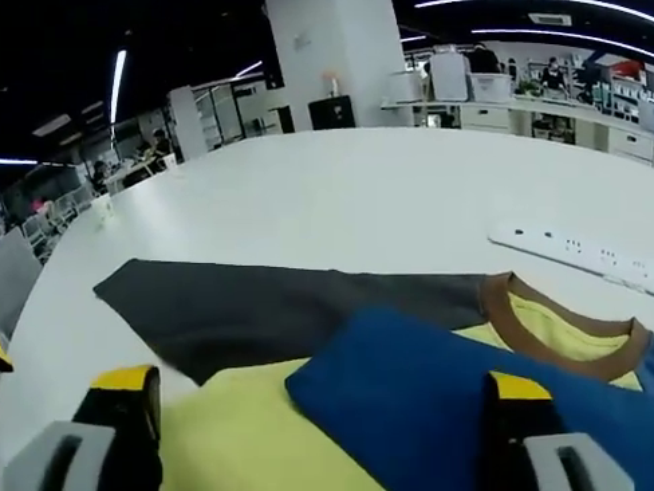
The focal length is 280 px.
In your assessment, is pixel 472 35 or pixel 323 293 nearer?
pixel 323 293

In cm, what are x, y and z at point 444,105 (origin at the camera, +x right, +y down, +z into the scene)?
(89.4, -105.0, 181.8)

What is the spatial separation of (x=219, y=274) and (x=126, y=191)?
111.8 cm

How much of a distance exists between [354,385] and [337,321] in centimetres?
5.7

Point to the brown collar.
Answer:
[558,315]

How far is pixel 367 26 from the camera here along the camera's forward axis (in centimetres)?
209.7

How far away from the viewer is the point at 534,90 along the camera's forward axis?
3147mm

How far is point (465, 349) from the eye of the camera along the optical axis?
0.14m

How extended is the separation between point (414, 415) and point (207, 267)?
0.846 ft

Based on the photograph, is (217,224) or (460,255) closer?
(460,255)

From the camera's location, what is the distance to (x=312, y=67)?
238.2cm

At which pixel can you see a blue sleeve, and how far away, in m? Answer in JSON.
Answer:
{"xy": [409, 401], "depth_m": 0.124}

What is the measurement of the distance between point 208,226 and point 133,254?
0.449 ft

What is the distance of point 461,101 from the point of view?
1736mm

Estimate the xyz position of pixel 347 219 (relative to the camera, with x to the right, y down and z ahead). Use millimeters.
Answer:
(25, -31, 337)

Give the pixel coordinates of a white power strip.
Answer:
(589, 256)

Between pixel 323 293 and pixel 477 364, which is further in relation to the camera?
pixel 323 293

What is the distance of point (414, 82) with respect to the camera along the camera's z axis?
1965mm

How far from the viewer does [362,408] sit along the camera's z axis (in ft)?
0.42

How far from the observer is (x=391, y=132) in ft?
2.76
